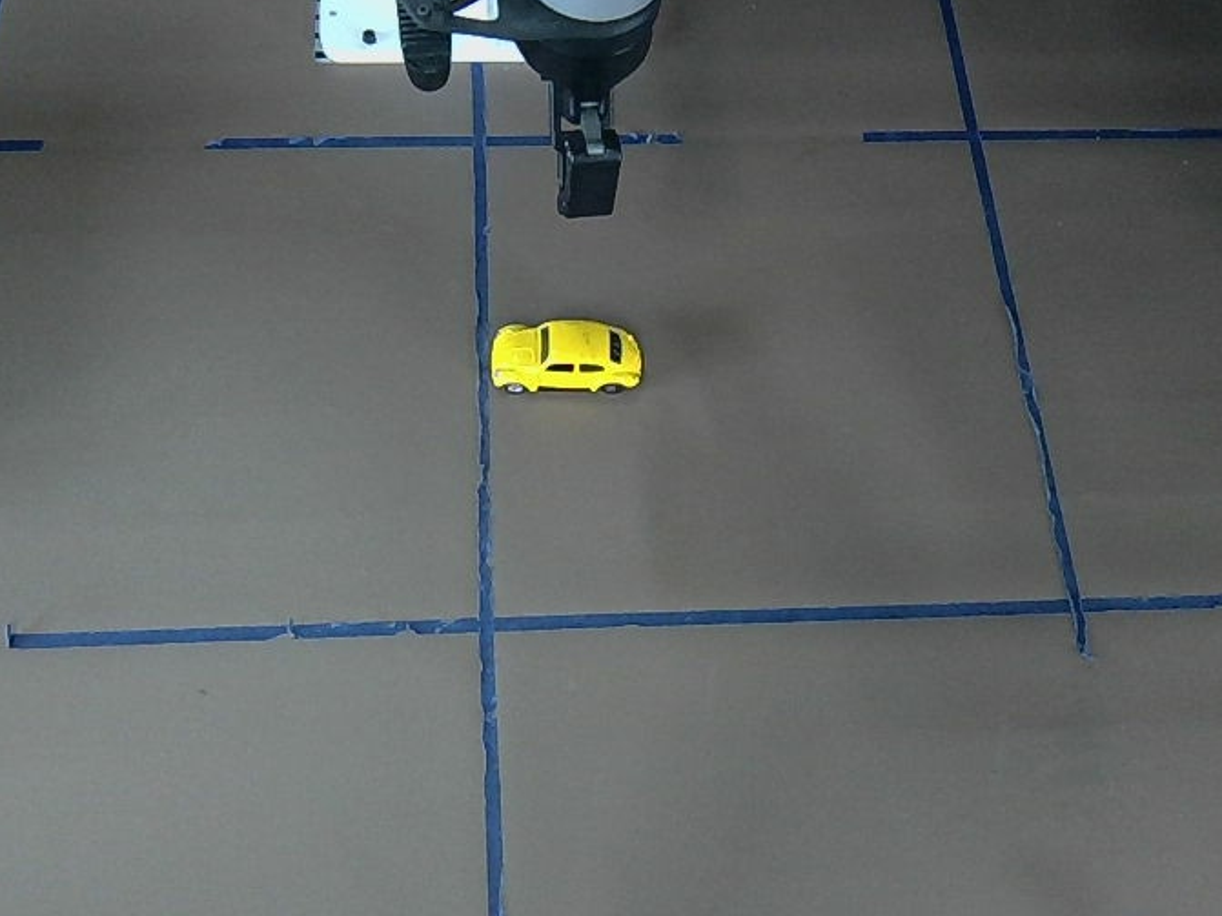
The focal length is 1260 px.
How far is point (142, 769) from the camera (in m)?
0.787
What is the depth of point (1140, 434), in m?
0.916
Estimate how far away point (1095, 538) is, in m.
0.879
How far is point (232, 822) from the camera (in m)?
0.777
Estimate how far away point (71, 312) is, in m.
0.917
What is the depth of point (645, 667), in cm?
82.4
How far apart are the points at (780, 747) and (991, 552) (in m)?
0.210
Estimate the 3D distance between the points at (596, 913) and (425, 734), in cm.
15.3
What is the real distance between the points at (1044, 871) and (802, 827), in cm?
15.2
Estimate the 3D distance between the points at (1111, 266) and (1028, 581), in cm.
27.8
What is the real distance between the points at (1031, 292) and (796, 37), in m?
0.298
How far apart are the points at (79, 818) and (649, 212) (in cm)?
58.7
